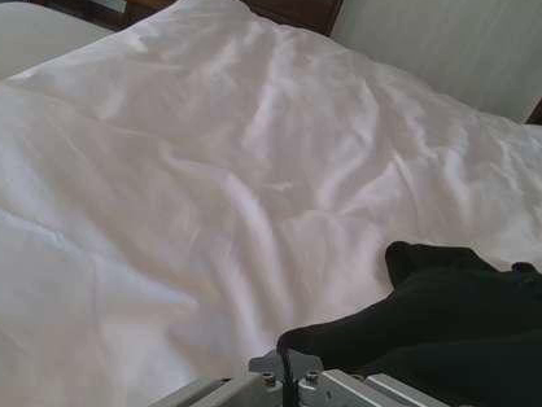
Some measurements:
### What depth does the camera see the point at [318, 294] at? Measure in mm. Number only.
391

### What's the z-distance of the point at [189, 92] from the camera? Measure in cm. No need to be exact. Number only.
67

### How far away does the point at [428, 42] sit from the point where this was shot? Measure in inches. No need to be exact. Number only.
135

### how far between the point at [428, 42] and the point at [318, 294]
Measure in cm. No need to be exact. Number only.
337

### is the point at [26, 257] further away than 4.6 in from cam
Yes.

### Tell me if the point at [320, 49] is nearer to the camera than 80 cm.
No.

